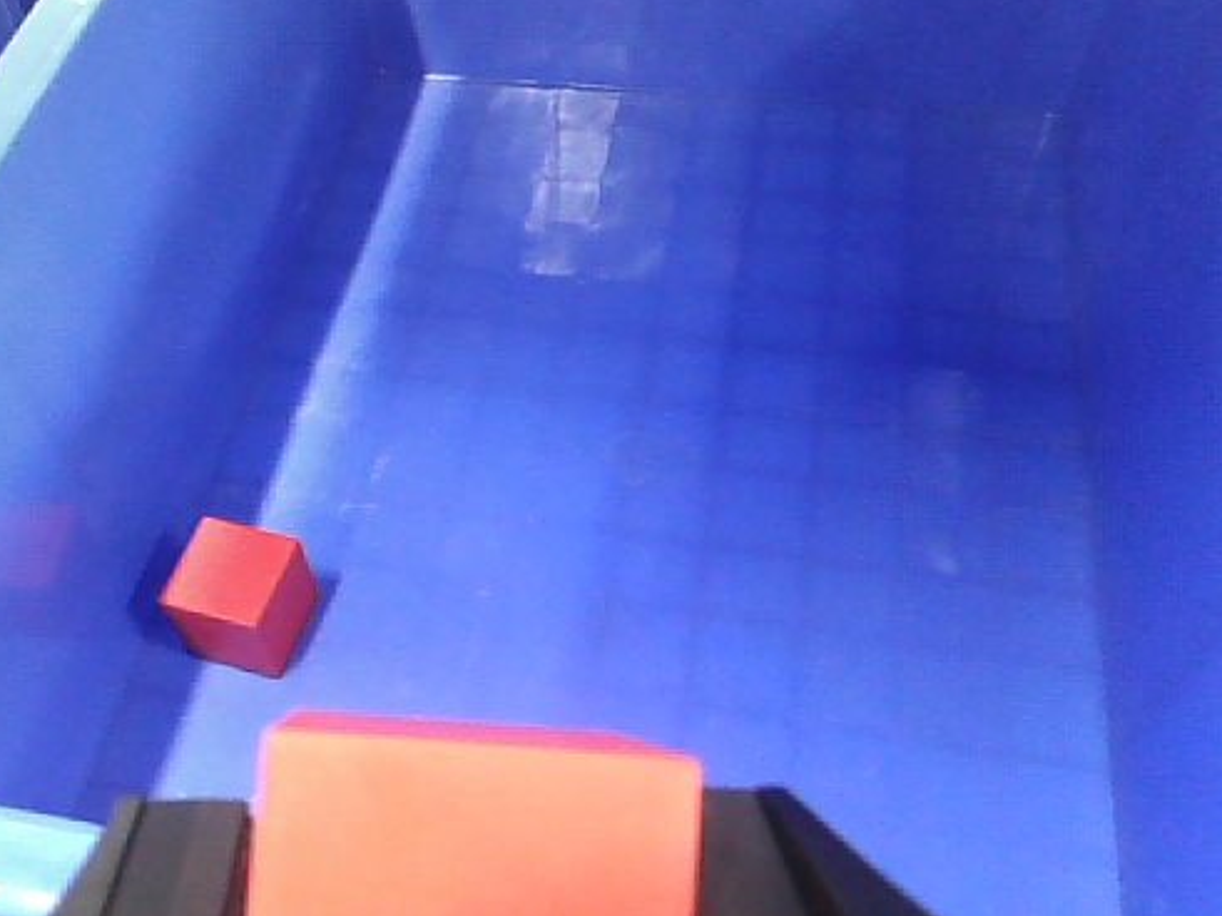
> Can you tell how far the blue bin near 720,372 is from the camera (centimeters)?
~48.1 cm
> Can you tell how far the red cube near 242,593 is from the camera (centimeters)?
~39.6 cm
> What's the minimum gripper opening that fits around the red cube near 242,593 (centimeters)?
~4.7 cm
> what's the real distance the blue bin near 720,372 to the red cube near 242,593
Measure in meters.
~0.210 m
